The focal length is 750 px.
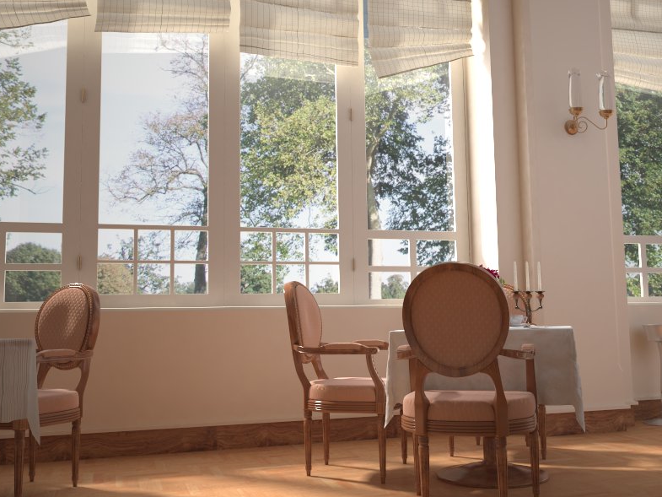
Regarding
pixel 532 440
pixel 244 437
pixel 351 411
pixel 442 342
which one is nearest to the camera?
pixel 442 342

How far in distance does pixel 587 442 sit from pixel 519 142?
1918 millimetres

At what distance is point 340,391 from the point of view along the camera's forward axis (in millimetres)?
3436

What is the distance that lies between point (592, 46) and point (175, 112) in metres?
2.77

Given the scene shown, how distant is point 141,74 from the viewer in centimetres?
458

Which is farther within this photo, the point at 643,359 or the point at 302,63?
the point at 643,359

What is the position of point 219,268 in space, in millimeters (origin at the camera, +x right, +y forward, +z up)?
(-679, 4589, -123)

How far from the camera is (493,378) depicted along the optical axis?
263 centimetres

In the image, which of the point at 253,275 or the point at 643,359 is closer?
the point at 253,275

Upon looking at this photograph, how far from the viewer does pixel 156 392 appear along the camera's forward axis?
4274 millimetres

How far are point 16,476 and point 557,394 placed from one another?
7.25 feet

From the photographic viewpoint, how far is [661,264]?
18.2 ft

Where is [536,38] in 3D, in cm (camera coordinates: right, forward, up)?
(134, 481, 137)

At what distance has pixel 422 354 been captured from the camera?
8.86ft

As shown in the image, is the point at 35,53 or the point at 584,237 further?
the point at 584,237

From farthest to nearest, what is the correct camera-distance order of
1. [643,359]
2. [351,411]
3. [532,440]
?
1. [643,359]
2. [351,411]
3. [532,440]

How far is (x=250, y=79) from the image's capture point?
4.77m

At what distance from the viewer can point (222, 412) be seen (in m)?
4.37

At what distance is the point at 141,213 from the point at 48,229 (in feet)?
1.71

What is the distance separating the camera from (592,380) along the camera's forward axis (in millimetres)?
4680

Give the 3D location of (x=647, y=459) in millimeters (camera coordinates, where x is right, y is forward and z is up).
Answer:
(1604, 3765, -1069)

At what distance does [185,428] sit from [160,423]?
0.14 meters

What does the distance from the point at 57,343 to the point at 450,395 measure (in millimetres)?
1899
